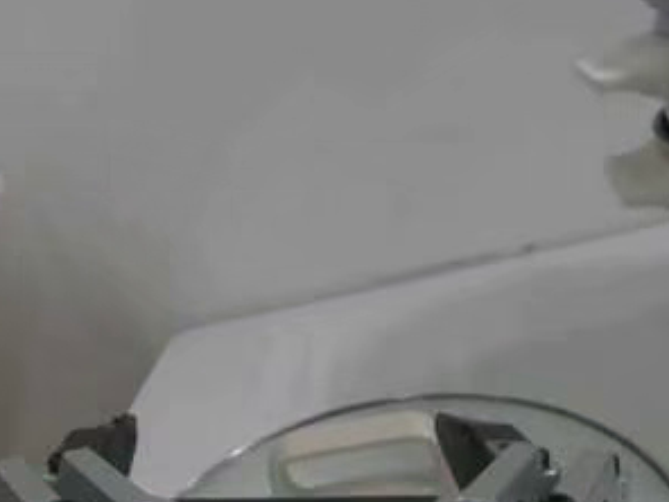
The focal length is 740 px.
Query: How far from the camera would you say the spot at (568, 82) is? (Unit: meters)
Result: ~0.681 m
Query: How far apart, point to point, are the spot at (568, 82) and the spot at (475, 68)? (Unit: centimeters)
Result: ~8.1 cm
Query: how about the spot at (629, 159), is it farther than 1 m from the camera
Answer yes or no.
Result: no
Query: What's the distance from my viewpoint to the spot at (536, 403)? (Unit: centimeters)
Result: ~46.8 cm
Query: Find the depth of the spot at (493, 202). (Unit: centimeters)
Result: ~71.5 cm
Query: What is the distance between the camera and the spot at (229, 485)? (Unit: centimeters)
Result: ~45.8 cm
